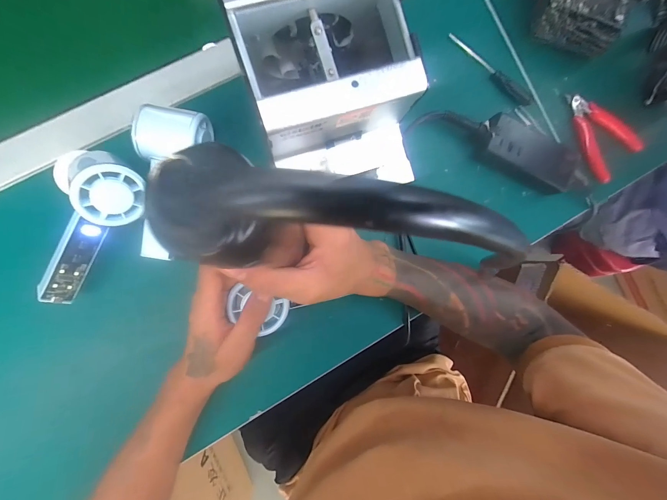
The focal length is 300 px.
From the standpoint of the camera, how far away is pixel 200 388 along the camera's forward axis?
0.902 feet

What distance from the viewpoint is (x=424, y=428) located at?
299mm

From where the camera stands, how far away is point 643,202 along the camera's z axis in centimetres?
55.5

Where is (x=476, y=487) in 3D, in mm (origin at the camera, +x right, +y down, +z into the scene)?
(111, 186, 230)

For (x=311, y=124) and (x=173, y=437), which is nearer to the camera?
(x=311, y=124)

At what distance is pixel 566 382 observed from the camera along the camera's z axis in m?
0.24

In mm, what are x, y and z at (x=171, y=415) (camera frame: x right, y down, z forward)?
(-151, 154, 275)

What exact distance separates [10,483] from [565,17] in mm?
1210

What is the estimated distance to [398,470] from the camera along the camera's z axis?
0.28 meters

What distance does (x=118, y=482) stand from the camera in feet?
0.87

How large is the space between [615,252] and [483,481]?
2.192 ft

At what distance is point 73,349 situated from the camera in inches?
27.25

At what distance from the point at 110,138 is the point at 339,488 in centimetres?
43.6

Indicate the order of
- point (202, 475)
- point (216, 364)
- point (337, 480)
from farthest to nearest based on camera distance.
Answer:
point (202, 475) → point (337, 480) → point (216, 364)

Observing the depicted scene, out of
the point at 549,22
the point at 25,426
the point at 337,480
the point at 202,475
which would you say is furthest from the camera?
the point at 202,475

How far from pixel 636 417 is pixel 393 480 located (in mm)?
195

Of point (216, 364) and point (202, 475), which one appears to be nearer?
point (216, 364)

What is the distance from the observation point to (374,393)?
483 mm

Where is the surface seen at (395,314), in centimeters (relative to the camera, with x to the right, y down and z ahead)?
(7.7, 7.9, 36.3)

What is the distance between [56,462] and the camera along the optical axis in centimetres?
64.2

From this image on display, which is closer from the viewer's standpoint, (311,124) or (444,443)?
(311,124)

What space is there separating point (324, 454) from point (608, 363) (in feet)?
0.94

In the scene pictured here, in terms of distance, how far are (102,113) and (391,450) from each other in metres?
0.47
